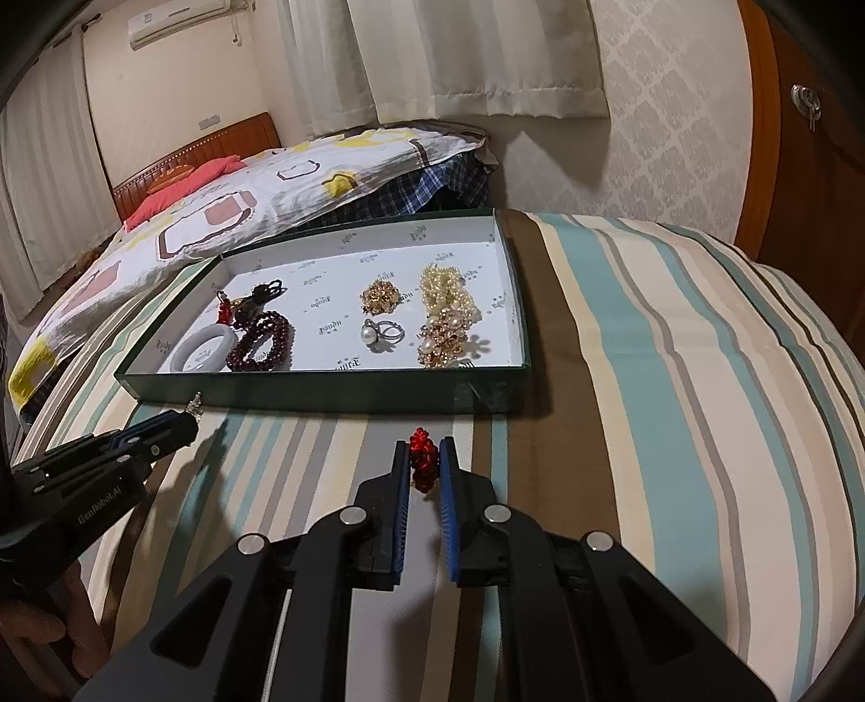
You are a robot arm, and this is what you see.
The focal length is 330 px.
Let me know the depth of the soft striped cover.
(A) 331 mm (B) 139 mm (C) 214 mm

(B)

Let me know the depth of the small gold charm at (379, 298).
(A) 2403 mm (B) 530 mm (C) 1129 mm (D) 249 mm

(D)

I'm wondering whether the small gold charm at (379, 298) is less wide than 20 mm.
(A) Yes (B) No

(B)

